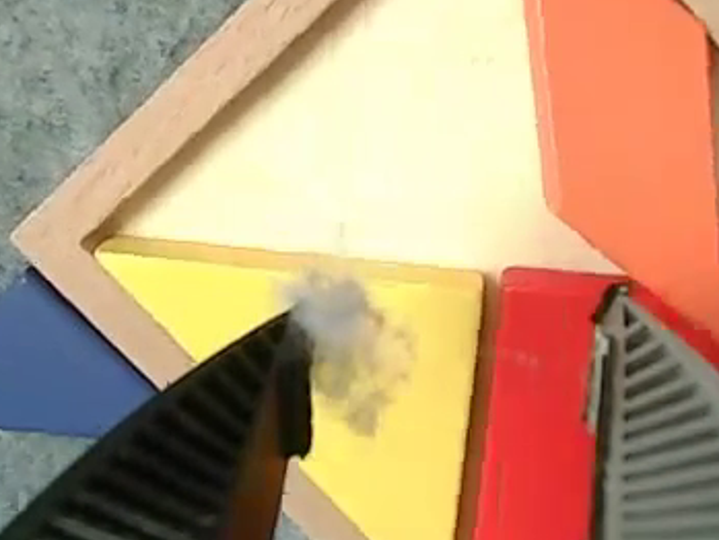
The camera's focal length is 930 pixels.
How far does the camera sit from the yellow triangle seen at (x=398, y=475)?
Roughly 17.3 centimetres

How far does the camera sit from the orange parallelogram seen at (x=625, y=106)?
Roughly 14.1 centimetres

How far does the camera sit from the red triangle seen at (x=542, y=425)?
Roughly 16.4 centimetres

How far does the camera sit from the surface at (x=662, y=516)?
Roughly 8.9 centimetres

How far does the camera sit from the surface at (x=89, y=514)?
Roughly 9.3 centimetres

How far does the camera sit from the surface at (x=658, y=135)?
Roughly 14.2 centimetres

